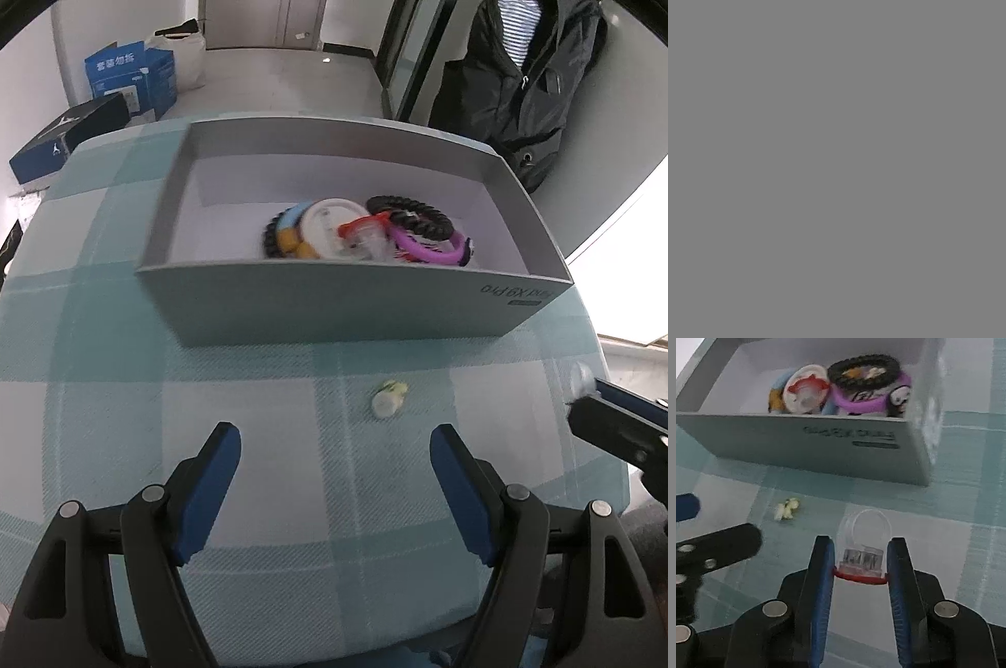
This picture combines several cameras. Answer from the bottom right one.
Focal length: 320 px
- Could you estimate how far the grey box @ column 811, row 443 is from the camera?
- 17.1 centimeters
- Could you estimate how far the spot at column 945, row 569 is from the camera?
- 15.5 centimeters
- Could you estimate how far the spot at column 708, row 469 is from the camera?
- 25.5 centimeters
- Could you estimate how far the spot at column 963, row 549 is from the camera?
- 15.5 centimeters
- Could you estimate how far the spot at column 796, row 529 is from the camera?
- 20.0 centimeters
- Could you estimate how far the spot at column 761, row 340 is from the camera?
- 23.8 centimeters
